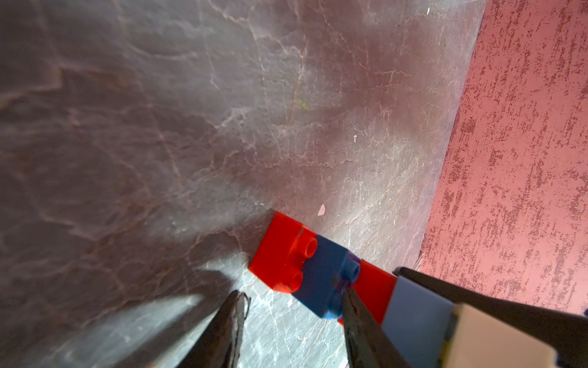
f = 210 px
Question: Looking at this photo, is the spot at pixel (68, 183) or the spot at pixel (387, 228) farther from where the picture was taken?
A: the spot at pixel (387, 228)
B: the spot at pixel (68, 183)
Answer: A

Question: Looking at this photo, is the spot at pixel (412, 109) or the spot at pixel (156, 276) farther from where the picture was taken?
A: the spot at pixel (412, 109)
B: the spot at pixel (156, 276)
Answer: A

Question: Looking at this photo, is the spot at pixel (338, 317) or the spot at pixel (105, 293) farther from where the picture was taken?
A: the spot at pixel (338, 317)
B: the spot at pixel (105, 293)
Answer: A

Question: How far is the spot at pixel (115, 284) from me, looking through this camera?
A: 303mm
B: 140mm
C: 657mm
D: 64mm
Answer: D

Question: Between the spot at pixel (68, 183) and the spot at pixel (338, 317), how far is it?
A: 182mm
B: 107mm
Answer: B

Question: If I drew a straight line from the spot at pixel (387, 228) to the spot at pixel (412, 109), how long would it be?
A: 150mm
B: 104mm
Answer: A

